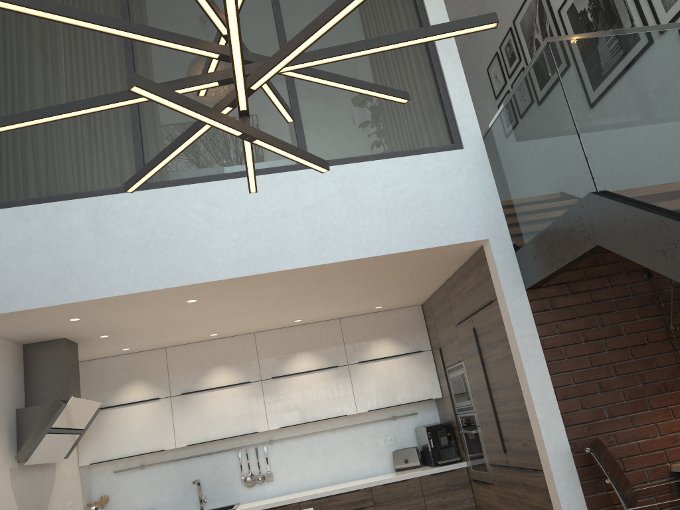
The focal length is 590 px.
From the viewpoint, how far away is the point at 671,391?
3.90 m

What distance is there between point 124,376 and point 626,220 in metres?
4.59

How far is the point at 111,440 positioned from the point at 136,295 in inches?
89.8

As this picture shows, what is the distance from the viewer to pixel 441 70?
4.50 m

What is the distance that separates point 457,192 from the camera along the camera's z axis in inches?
164

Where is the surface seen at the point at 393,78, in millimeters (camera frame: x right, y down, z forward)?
(405, -1337, 4467)

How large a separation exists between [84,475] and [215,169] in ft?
10.8

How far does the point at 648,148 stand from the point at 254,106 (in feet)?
8.72

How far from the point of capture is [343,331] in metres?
5.91

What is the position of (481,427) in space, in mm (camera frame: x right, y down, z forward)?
(1159, 1421, 4836)

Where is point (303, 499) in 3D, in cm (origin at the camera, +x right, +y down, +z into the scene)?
(-32, 213, 515)

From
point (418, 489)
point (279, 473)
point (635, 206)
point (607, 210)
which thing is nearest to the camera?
point (635, 206)

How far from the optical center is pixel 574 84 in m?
3.15

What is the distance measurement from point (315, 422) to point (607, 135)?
3.82 meters

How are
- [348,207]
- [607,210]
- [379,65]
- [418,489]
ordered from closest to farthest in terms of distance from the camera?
1. [607,210]
2. [348,207]
3. [379,65]
4. [418,489]

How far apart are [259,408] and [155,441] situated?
38.9 inches

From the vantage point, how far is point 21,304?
3.67 m

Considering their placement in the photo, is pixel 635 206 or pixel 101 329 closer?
pixel 635 206

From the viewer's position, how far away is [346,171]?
4.14 m

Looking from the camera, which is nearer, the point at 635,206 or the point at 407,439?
the point at 635,206

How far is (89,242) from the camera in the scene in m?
3.82

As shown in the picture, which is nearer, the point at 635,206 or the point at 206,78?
the point at 206,78

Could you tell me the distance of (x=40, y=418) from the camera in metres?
4.22
